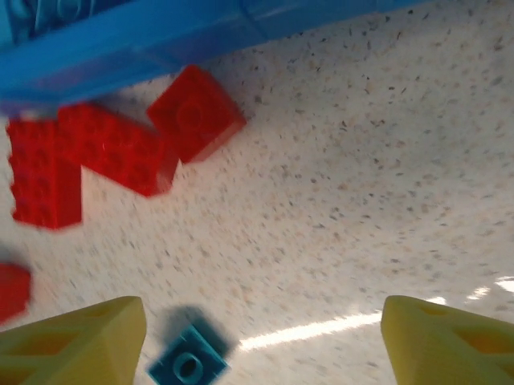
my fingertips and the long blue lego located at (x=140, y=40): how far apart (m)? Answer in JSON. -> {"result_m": 0.098}
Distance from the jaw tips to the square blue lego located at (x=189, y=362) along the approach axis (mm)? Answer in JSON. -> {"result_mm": 45}
